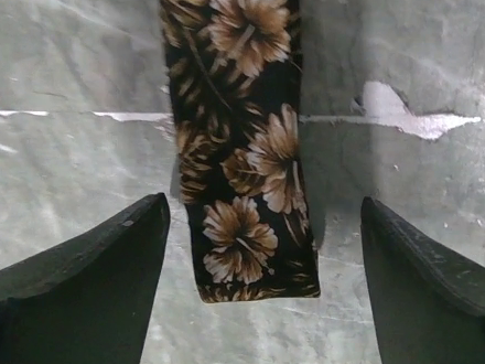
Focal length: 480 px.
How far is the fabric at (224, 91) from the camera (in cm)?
12.3
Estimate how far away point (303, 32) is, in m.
0.14
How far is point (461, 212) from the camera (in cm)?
15.1
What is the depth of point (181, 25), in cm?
11.7
